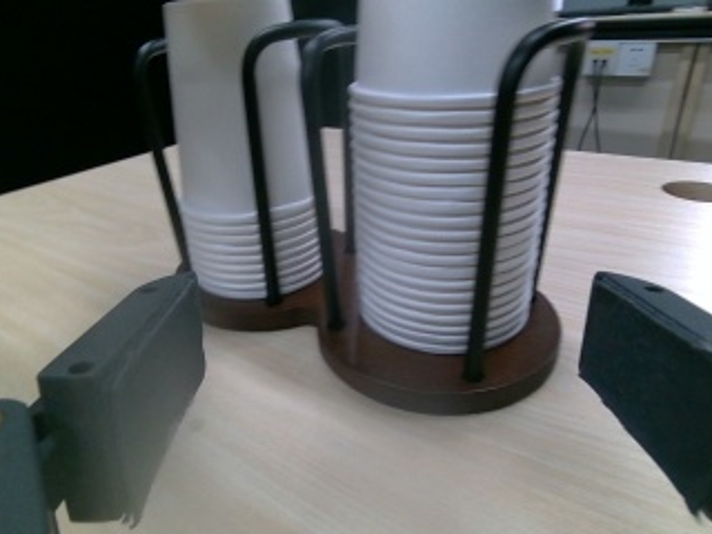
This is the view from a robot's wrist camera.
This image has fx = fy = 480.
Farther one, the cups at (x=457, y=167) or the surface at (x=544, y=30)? The cups at (x=457, y=167).
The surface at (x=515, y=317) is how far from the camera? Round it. Around 19 cm.
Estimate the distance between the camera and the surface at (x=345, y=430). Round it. Around 17 cm.
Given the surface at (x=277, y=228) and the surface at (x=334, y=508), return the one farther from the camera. The surface at (x=277, y=228).
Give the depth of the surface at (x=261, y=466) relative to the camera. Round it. Around 16 cm.
